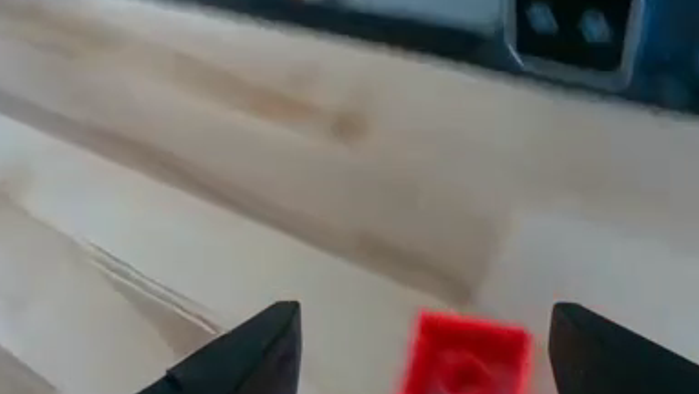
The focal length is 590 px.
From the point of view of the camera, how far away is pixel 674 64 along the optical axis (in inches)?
8.13

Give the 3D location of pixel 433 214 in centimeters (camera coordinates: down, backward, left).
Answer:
(0.6, -20.7, -3.0)

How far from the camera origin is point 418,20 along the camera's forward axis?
0.259m

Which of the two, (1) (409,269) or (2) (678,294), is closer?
(2) (678,294)

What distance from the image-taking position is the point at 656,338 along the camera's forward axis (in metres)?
0.162

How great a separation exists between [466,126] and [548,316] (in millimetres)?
81

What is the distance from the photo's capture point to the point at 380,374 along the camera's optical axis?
18.2cm

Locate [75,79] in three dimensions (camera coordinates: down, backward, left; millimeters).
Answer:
(-61, -319, 142)

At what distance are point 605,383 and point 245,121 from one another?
0.205 meters

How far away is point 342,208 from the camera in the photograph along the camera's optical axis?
221 millimetres

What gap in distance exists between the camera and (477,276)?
190 mm

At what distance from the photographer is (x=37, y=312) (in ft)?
0.788

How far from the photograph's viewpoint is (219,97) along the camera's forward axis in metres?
0.276

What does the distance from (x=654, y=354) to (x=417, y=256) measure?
0.122 metres

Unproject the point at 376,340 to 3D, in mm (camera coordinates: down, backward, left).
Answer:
(46, -189, -9)

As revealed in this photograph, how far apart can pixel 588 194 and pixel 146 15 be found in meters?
0.252

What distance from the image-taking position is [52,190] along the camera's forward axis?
0.909ft

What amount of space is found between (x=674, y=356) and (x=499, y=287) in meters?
0.105

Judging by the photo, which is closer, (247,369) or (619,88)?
(247,369)

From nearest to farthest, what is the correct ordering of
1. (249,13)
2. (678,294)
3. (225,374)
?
(225,374) < (678,294) < (249,13)

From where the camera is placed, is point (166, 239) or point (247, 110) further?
point (247, 110)

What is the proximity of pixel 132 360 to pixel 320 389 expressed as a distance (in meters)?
0.075

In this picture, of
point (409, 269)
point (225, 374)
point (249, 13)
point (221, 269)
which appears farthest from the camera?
point (249, 13)
